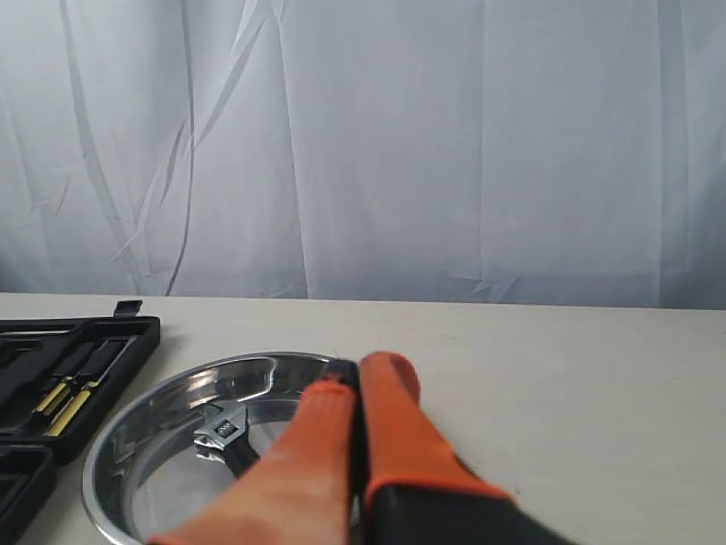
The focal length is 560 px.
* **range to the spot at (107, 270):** 84.3 cm
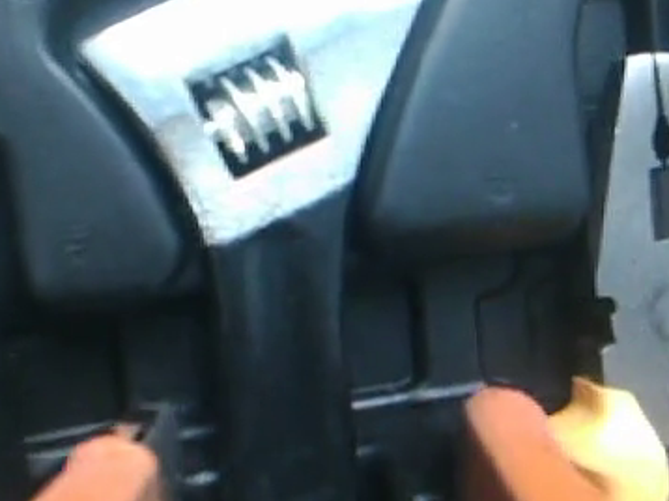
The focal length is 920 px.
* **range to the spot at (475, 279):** 13.0 cm
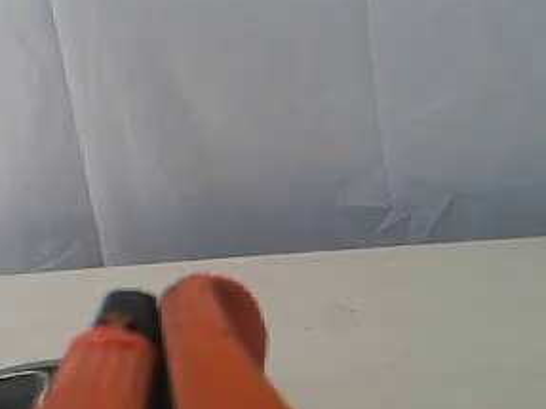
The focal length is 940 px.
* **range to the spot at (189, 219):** 76.3 cm
